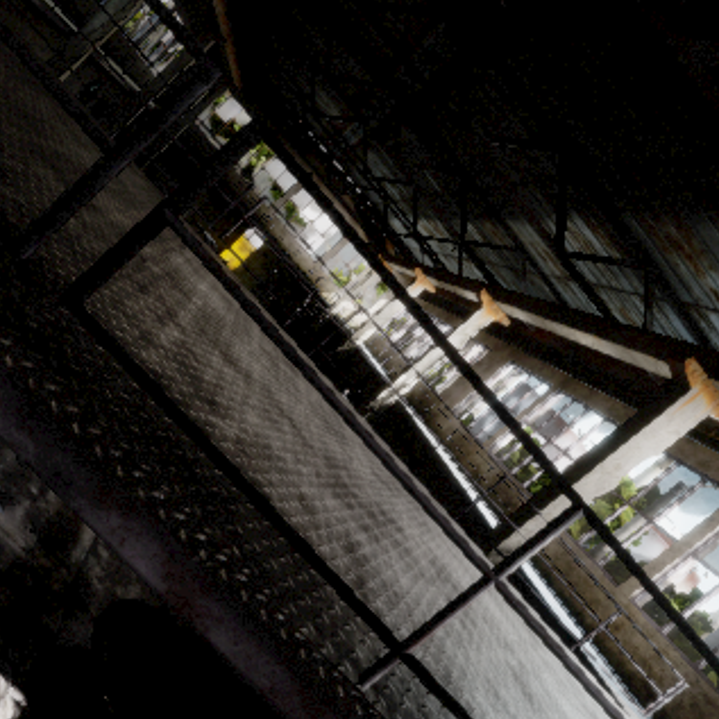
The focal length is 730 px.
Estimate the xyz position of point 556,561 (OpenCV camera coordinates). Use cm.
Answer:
(382, 402, 1491)

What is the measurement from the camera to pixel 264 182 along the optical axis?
63114mm

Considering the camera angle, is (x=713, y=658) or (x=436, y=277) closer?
(x=713, y=658)

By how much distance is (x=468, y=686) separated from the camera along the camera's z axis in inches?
104

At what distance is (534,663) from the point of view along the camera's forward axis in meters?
4.55

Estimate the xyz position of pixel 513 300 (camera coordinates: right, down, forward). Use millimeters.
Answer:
(3853, -1507, 19138)

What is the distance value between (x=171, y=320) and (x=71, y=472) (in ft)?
4.14

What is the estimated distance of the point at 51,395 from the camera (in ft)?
4.81

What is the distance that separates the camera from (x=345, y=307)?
42.6 meters

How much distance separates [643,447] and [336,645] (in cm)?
994

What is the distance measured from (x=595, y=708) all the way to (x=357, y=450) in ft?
9.17

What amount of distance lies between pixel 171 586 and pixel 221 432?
64 centimetres

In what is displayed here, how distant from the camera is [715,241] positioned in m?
11.8

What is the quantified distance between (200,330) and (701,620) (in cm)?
3624

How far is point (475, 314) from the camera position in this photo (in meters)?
20.5

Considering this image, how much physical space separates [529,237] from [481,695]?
60.4 feet

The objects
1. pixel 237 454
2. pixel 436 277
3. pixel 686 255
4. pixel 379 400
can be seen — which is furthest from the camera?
pixel 436 277

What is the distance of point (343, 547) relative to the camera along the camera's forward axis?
254 centimetres

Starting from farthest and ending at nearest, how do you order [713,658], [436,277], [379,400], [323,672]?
1. [436,277]
2. [379,400]
3. [713,658]
4. [323,672]

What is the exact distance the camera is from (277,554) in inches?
73.8

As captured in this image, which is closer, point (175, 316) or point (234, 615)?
point (234, 615)

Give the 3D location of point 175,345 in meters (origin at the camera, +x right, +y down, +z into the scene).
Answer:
(-0.67, -0.05, 2.57)
